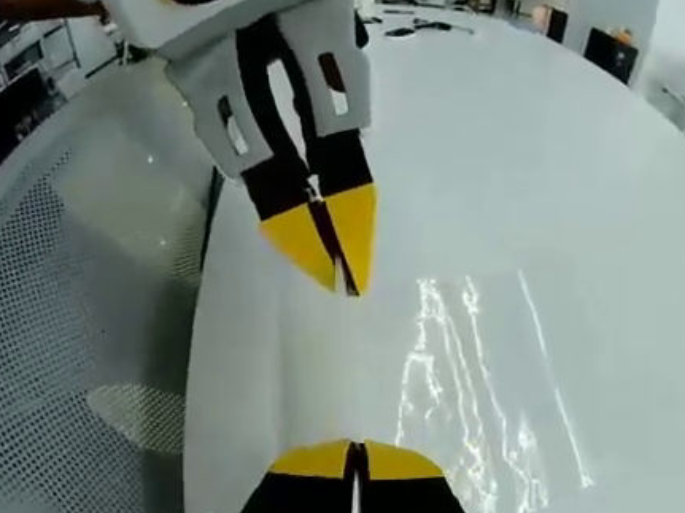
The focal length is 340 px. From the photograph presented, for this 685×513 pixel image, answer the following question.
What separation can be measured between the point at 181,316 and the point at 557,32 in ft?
11.61

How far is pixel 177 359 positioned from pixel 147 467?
0.08m

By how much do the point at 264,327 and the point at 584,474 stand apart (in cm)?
23.7

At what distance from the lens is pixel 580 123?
17.82 inches

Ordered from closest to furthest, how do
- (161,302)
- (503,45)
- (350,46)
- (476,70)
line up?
(350,46), (161,302), (476,70), (503,45)

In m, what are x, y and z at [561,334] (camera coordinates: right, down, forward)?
(0.162, 0.055, 0.205)

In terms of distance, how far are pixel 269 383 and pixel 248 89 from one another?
0.16 m

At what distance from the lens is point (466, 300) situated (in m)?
0.23

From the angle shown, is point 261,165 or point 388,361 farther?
point 388,361

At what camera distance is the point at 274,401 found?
183 millimetres

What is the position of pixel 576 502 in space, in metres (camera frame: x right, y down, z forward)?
(0.145, 0.150, 0.126)

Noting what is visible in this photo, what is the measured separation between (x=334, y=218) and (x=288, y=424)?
4.73 inches

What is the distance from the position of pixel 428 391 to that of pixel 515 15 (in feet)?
21.59

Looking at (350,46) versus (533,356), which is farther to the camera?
(533,356)

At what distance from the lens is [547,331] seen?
0.679 feet

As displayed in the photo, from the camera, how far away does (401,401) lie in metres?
0.18

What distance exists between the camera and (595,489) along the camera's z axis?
128 millimetres

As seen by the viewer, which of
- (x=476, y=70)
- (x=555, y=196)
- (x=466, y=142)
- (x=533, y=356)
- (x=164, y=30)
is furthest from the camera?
(x=476, y=70)

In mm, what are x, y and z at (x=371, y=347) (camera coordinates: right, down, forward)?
(18, 57, 206)

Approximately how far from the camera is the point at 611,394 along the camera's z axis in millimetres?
170

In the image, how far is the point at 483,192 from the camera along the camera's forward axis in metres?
0.30

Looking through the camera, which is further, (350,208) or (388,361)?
(388,361)

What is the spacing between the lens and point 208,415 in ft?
0.58
